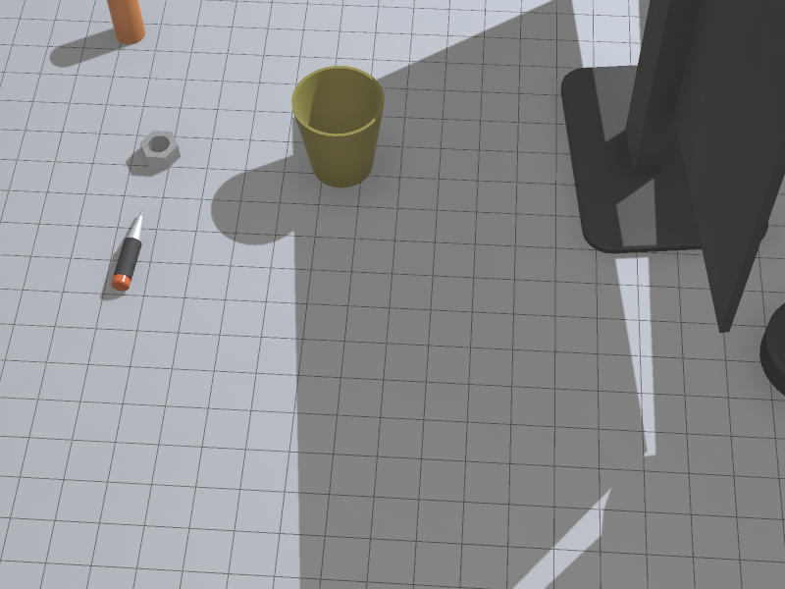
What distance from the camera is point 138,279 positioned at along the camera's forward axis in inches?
50.34

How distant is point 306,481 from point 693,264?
403 millimetres

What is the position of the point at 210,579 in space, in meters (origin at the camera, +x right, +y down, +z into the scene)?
(-0.144, 0.225, 1.121)

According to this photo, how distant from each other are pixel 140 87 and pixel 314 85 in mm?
207

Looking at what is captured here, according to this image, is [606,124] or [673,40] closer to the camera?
[673,40]

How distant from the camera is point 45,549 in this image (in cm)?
113.7

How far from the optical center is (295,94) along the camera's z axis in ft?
4.188

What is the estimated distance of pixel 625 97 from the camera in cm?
137.5

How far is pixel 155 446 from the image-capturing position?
1186 mm

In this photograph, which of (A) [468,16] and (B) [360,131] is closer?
(B) [360,131]

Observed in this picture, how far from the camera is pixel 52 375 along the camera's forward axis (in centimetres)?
122.5

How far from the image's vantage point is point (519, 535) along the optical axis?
1.137 m

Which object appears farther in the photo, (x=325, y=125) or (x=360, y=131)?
(x=325, y=125)

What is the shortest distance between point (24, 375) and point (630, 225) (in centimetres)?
55.5

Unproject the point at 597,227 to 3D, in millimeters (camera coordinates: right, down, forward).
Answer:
(186, -61, 1291)

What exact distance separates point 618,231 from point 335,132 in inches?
11.21

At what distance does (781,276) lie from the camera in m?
1.271

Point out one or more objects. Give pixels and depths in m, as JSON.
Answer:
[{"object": "cup", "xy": [339, 112], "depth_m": 1.333}, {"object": "monitor", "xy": [718, 132], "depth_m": 1.106}]
